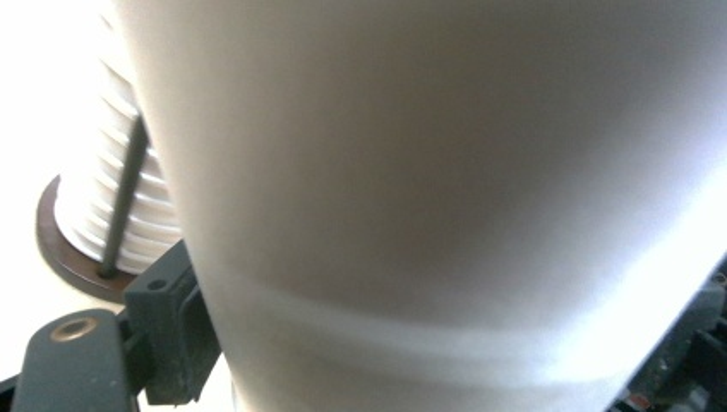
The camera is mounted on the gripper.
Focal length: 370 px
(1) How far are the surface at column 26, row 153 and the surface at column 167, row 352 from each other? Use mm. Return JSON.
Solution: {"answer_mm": 220}
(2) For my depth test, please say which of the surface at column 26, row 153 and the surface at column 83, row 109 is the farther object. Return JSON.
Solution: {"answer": "surface at column 26, row 153"}
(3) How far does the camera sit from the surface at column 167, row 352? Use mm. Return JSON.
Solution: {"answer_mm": 67}
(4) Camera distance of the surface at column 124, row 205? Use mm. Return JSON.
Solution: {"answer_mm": 150}
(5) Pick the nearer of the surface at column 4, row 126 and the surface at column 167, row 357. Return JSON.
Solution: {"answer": "surface at column 167, row 357"}
